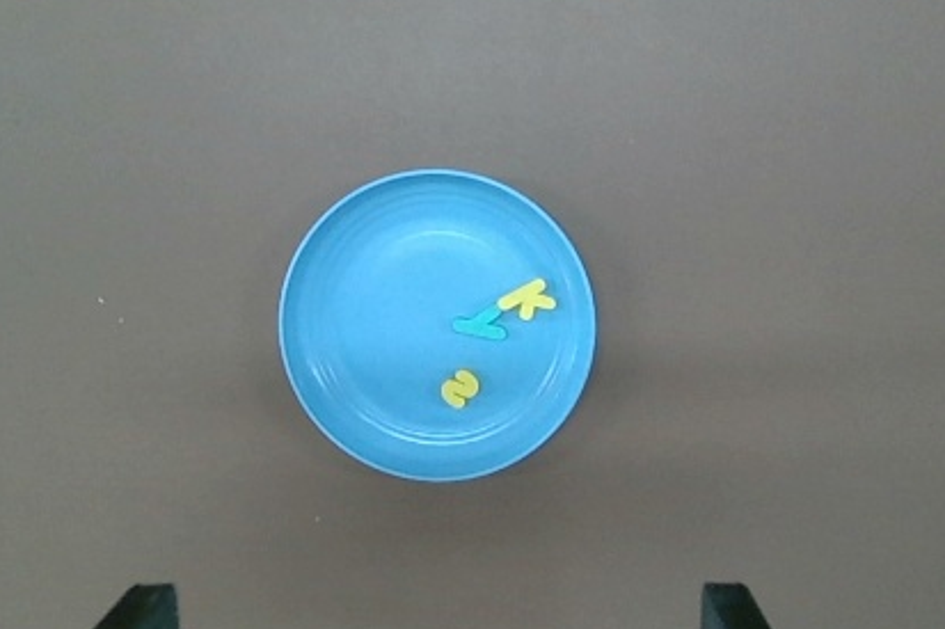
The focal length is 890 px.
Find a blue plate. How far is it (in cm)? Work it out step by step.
Pixel: (417, 252)
Edge pixels: (280, 324), (593, 324)
Span in pixels = 593 − 280 = 313 px
Actual span ≈ 19.6 cm
Depth = focal length × actual span / span in pixels = 890 × 19.6 / 313 = 55.7 cm
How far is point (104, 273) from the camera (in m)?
0.576
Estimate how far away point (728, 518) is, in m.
0.589
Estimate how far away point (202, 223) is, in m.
0.571
